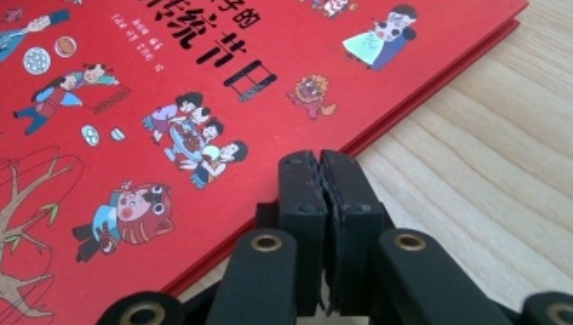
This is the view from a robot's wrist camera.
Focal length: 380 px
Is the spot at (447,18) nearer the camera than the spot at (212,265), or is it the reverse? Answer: The spot at (212,265)
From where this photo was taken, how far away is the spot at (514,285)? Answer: 11.4 cm
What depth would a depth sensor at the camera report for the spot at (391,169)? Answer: 13.6 cm
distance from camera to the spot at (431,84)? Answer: 15.0 cm
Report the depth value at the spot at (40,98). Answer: 16.2 cm
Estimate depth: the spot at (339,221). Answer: 7.5 cm
